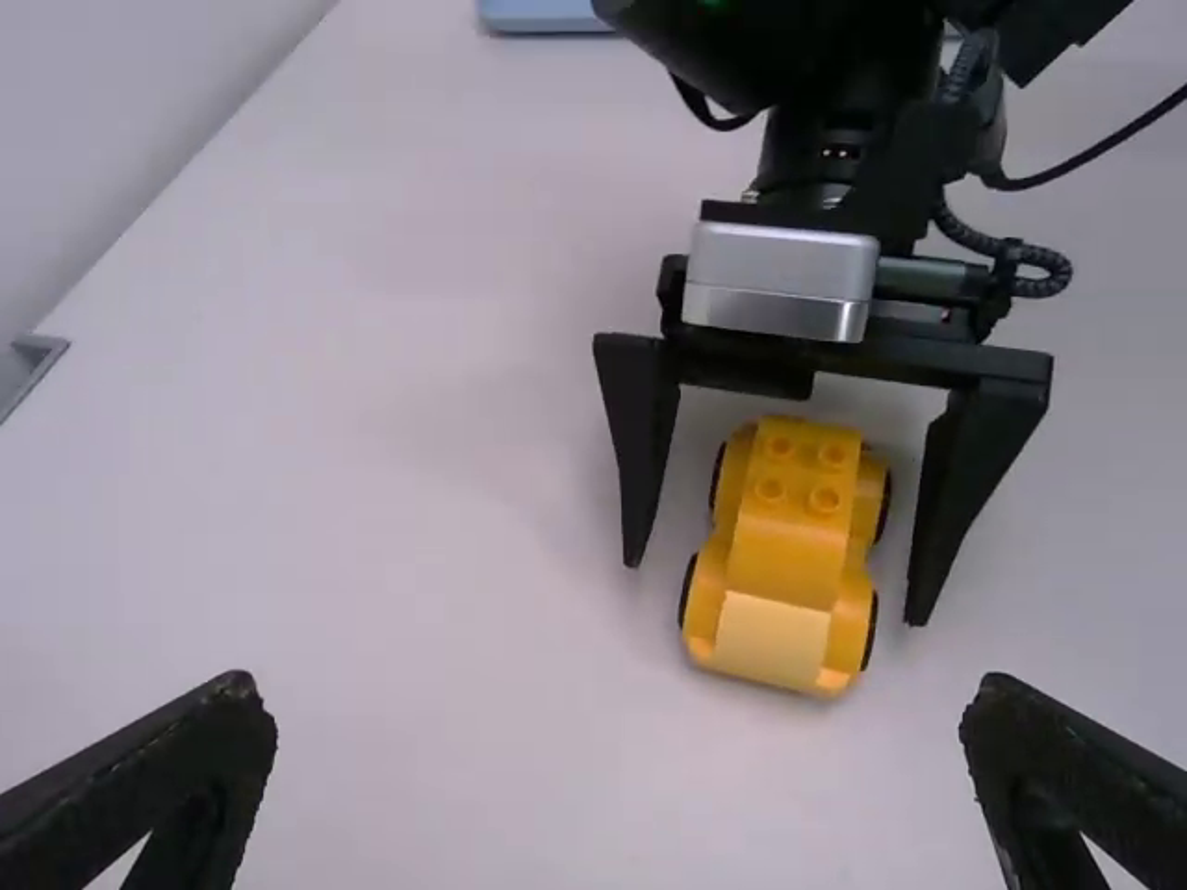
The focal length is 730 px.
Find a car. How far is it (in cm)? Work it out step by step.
Pixel: (791, 555)
Opposite edges: (764, 685), (813, 421)
Size in pixels = √((813 − 764)² + (685 − 421)²) = 269 px
Real size ≈ 8.4 cm
Depth = focal length × real size ÷ size in pixels = 730 × 8.4 ÷ 269 = 22.8 cm
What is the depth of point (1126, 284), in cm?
32.2
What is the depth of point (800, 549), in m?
0.21
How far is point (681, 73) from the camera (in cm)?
22.8
